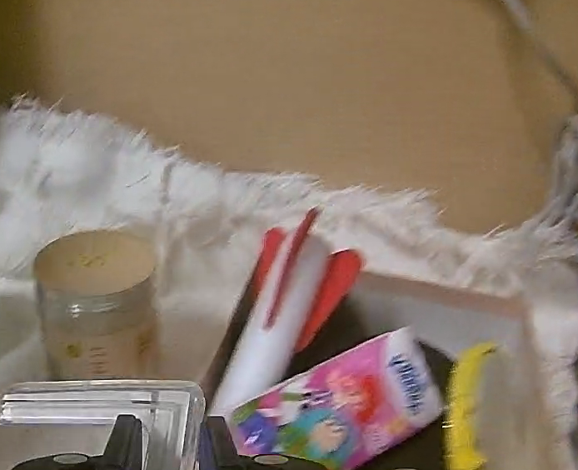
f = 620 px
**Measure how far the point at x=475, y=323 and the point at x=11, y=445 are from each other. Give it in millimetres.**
315

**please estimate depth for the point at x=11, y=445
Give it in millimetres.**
329

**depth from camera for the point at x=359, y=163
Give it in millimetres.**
478

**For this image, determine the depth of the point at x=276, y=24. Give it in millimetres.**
445

